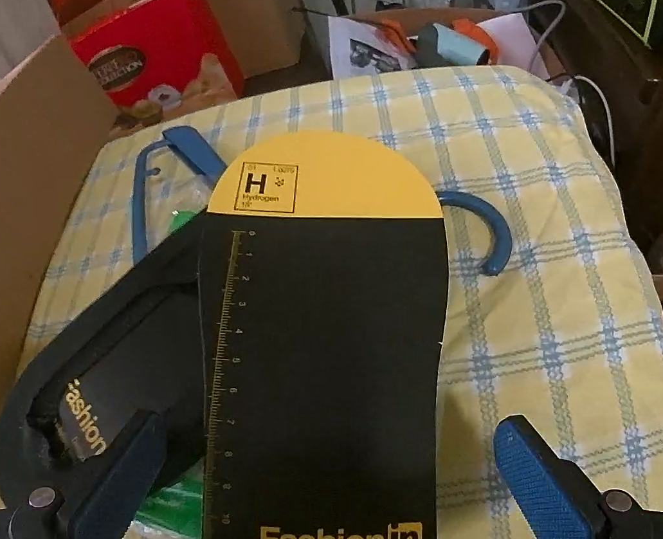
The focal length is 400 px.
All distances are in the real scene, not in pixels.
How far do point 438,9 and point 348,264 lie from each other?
2.110ft

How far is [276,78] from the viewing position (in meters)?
0.63

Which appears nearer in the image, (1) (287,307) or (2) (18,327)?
(1) (287,307)

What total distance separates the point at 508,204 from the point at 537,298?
0.05 m

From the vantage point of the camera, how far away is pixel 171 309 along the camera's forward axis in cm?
13.8

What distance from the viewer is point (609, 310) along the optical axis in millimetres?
137

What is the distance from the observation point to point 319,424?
109 millimetres

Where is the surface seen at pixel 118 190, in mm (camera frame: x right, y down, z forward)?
(-159, -62, 263)

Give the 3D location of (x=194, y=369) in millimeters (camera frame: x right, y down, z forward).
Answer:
(-46, 33, 123)

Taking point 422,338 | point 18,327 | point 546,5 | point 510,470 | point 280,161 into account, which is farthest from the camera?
point 546,5

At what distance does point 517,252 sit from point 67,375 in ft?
0.64

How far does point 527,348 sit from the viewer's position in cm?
14.1

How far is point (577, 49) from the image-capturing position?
41.4 cm

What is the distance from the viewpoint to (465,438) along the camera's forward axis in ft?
0.42

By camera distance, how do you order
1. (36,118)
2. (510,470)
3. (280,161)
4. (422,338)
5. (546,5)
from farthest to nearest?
(546,5)
(36,118)
(280,161)
(422,338)
(510,470)

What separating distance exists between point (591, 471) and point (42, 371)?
0.713 feet

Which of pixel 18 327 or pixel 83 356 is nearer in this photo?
pixel 83 356

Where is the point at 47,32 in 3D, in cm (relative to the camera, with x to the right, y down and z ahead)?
(-49.6, -43.3, 46.9)

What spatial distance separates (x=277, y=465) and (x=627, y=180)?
457 millimetres

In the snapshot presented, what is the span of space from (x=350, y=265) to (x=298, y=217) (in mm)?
29

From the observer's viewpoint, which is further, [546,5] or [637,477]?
[546,5]

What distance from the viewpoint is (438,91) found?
0.23m

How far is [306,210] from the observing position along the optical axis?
152 mm
